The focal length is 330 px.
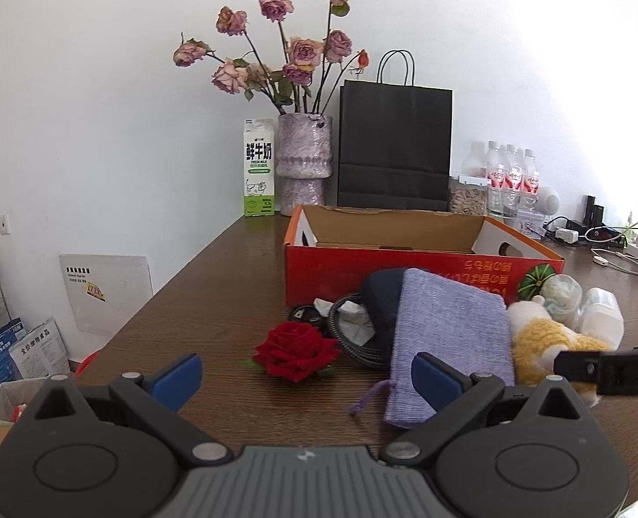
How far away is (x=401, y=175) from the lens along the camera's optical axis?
2.350ft

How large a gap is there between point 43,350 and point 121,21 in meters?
1.26

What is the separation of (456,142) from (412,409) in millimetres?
790

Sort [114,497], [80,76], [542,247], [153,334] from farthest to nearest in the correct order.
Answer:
[80,76] > [542,247] > [153,334] > [114,497]

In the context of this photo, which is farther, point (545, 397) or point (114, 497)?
point (545, 397)

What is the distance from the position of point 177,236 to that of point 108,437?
0.94 metres

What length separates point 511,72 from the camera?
70.0 cm

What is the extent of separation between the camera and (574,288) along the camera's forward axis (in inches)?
10.82

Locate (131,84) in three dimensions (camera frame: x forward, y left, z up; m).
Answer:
(0.762, 0.546, 0.525)

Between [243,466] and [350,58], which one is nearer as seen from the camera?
[243,466]

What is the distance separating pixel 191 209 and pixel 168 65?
43.5 cm

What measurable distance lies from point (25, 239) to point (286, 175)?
1.14 m

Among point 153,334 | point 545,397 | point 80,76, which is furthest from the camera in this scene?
point 80,76

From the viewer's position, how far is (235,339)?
0.941 ft

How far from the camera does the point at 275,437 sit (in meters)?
0.18

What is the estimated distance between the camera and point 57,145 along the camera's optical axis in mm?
820

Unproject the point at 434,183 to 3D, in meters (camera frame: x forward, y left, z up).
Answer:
(0.712, -0.265, 0.174)

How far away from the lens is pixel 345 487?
47 mm

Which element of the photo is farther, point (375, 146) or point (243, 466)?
point (375, 146)

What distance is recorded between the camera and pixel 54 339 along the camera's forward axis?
1035 millimetres

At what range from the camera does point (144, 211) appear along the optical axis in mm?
889

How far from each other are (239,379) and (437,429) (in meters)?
0.20

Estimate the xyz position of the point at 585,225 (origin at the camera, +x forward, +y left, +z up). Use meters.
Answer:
(0.776, -0.831, 0.115)
